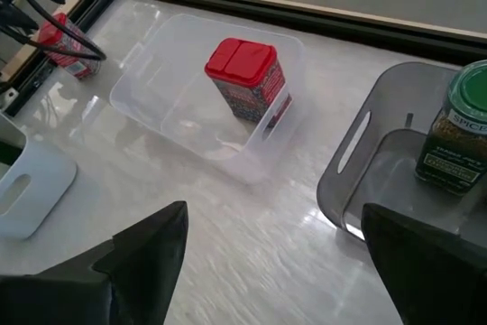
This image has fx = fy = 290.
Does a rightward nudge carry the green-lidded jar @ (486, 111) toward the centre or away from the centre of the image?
Away from the centre
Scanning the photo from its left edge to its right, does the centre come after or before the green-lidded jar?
Before
